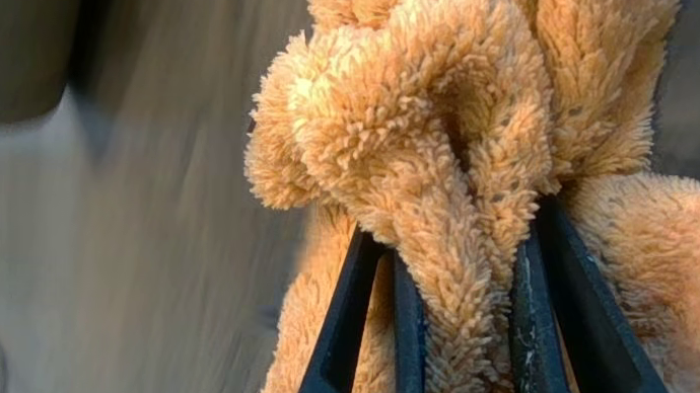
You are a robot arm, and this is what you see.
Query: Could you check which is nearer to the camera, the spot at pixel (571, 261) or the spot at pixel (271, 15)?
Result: The spot at pixel (571, 261) sits closer.
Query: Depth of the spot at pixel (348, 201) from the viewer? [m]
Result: That's 0.095 meters.
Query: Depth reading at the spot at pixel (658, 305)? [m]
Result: Somewhere near 0.099 meters.
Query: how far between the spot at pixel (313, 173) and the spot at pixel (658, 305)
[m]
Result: Straight line: 0.058 meters.
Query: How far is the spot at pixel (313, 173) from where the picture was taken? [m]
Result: Depth: 0.093 meters.
